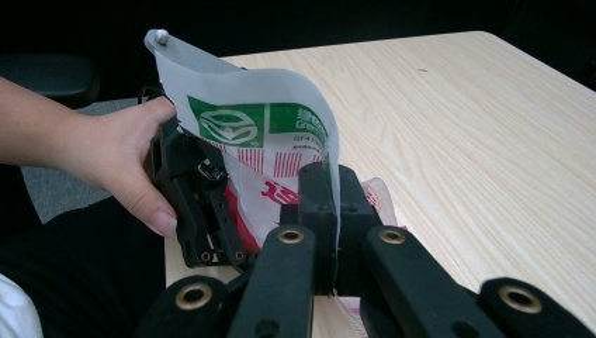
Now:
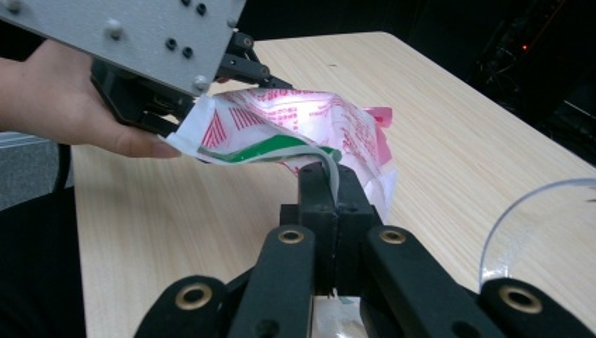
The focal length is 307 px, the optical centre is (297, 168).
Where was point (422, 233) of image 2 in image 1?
[541, 280]
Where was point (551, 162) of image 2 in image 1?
out of view
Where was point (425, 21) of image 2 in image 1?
[526, 17]
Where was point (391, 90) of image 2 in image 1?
[493, 100]
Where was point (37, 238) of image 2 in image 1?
[128, 234]
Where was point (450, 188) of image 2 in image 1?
[578, 224]
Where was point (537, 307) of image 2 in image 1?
on the gripper
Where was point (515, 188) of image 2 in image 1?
out of view
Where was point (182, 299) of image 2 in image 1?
on the gripper
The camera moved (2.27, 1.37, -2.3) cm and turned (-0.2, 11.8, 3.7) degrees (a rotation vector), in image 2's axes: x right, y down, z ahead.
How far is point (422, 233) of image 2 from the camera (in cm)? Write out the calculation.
Same point in image 1: (541, 280)
Lens distortion: small
Without the rotation = (541, 280) rotated by (0.2, -11.8, -3.7) degrees = (457, 253)
Disparity in x = 457 - 422 = 35 px
Pixels from centre = 457 - 297 = 160 px
Depth = (focal length · move right - pixels from centre · move ahead) / disparity = (307 · 2.27 - 160 · (-2.3)) / 35 = (696.89 - (-368)) / 35 = 1064.89 / 35 = 30.4 cm
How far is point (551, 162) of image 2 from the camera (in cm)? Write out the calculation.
Same point in image 1: out of view, so can't triangulate
Estimated depth ≈ 41.5 cm
